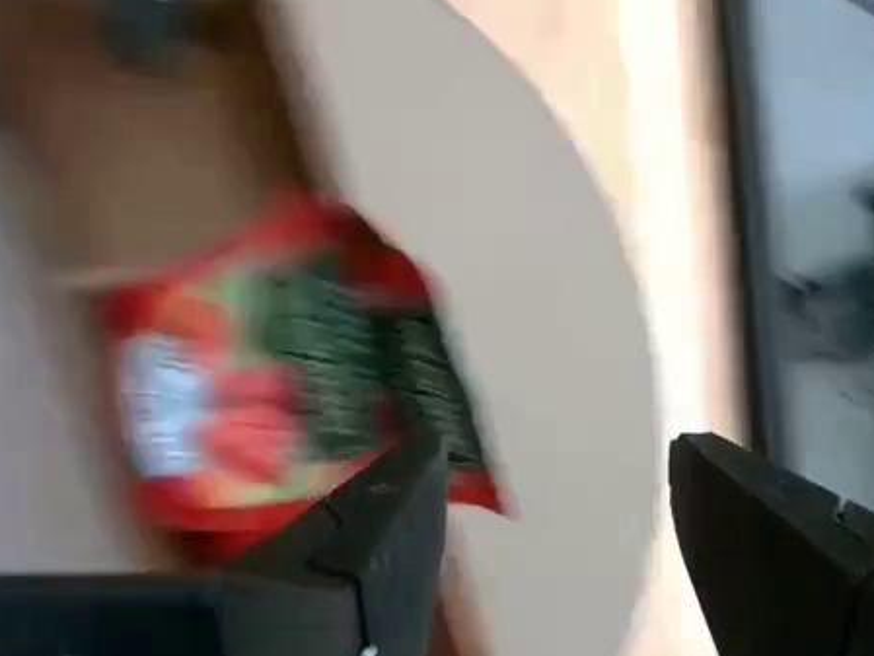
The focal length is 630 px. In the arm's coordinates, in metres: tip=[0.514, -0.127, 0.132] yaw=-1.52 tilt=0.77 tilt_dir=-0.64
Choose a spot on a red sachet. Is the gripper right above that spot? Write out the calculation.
Red sachet: pixel (261, 392)
Spot straight below the gripper: (334, 455)
Error right in the picture ~ -0.038 m
Error up in the picture ~ 0.013 m
Picture right, in the arm's axes = (cos(yaw), sin(yaw)) = (cos(-1.52), sin(-1.52)) = (0.051, -0.999)
Picture up, in the arm's axes = (-sin(yaw), cos(yaw)) = (0.999, 0.051)
Move = error right * picture right + error up * picture up = -0.038 * (0.051, -0.999) + 0.013 * (0.999, 0.051) = (0.011, 0.039) m
New position = tip + move = (0.514, -0.127) + (0.011, 0.039) = (0.525, -0.088) m
Length of the move = sqrt(0.011**2 + 0.039**2) = 0.041 m
Lined up (within 0.02 m)? 0.041 >= 0.02, so no
